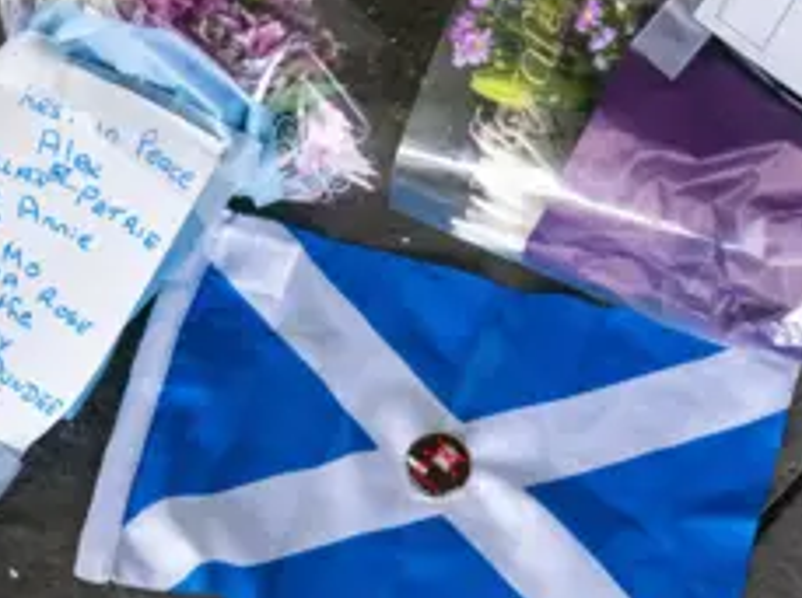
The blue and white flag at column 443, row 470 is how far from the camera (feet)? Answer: 4.5
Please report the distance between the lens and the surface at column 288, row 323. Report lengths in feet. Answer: 4.5
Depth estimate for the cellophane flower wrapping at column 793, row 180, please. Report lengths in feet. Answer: 4.1
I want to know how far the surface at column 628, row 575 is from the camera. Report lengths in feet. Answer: 4.4
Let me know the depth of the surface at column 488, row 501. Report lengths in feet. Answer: 4.5
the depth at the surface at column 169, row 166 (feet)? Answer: 4.3
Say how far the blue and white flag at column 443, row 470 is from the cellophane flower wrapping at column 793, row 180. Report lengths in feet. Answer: 0.8
